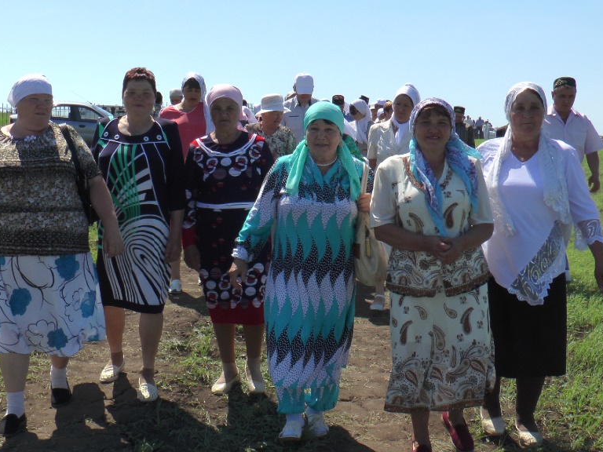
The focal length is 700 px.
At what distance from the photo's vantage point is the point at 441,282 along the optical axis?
339 cm

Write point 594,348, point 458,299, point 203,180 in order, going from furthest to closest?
point 594,348, point 203,180, point 458,299

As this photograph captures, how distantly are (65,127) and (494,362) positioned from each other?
102 inches

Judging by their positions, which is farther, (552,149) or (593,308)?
(593,308)

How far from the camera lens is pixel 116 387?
14.1ft

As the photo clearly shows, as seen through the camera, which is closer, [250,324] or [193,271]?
[250,324]

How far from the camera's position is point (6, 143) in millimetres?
3576

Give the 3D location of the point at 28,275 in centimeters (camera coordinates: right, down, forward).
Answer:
(-143, 26, 364)

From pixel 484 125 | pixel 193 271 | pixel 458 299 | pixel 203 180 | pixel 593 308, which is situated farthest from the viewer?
pixel 484 125

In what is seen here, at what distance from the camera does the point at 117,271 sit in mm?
4123

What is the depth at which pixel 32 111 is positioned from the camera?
3.58 metres

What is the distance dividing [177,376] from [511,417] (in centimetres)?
206

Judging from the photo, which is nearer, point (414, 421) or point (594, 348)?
point (414, 421)

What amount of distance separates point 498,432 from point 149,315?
207 centimetres

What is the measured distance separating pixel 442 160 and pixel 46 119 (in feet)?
6.77

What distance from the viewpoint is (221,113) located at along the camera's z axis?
13.6ft

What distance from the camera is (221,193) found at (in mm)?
4130

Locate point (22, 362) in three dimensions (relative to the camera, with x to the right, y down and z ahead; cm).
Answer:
(-150, 74, 373)

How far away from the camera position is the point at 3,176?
3.52m

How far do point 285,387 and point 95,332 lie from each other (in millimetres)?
1091

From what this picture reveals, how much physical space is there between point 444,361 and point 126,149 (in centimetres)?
211

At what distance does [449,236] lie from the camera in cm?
340

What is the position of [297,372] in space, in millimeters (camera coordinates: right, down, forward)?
(-19, 753, 3623)
